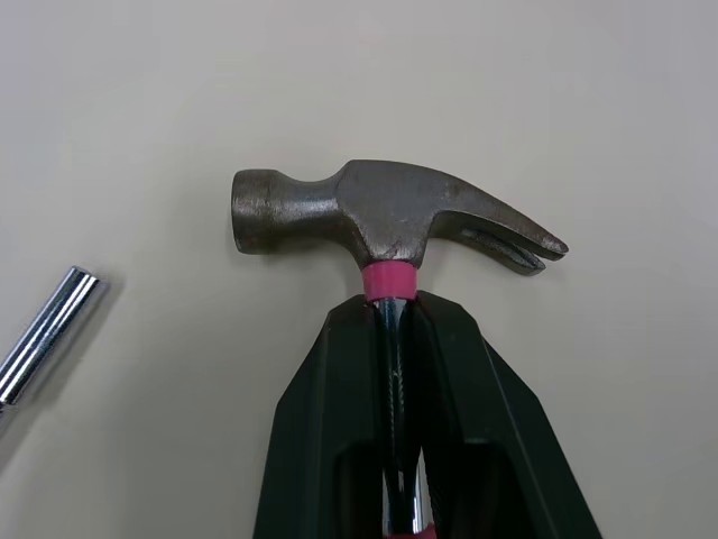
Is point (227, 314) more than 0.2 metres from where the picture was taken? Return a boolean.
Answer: false
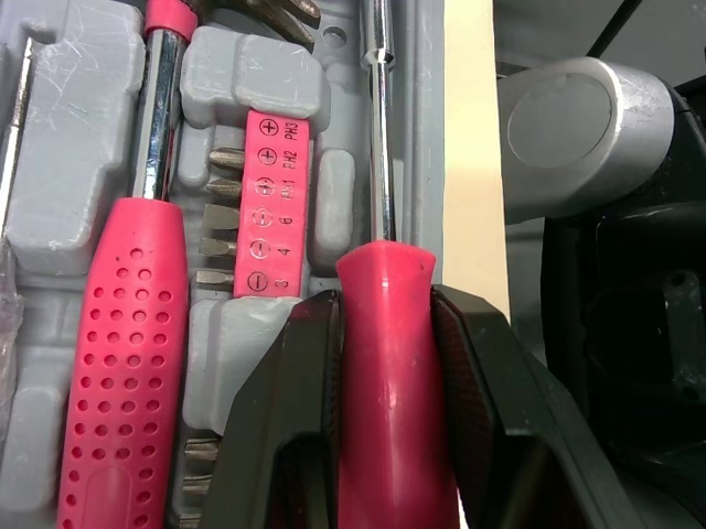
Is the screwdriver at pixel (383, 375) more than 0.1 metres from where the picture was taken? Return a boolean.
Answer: false
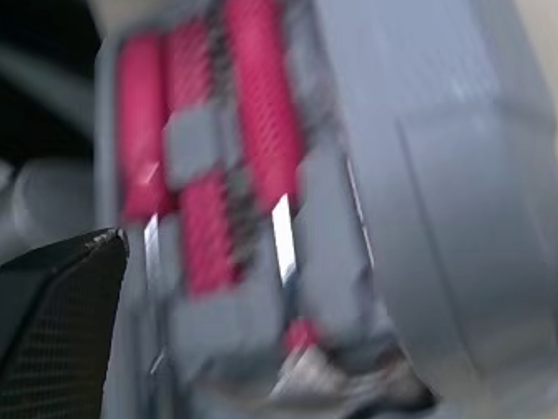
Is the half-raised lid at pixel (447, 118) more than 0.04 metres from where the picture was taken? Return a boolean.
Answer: true
